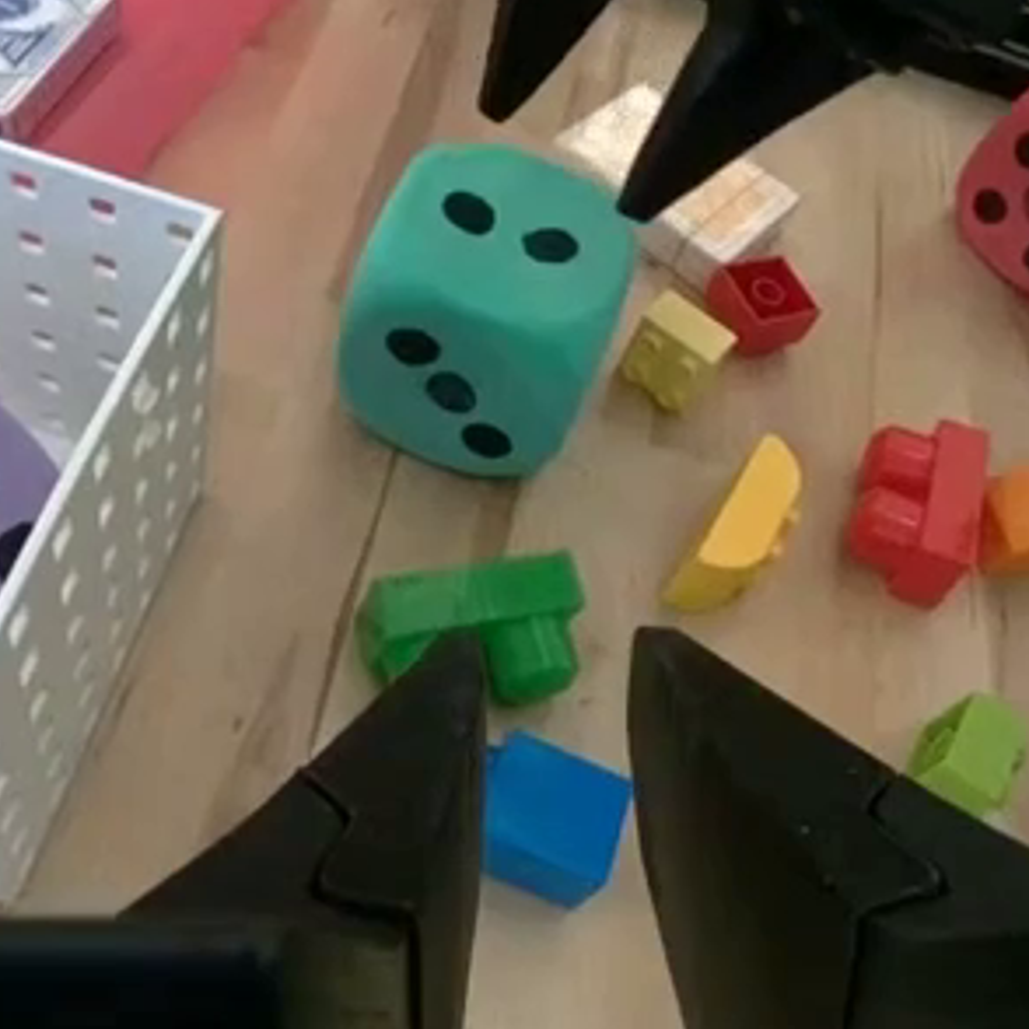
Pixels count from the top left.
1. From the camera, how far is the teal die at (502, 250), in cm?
Roughly 35.0 cm.
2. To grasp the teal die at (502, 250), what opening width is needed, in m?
0.079 m wide.
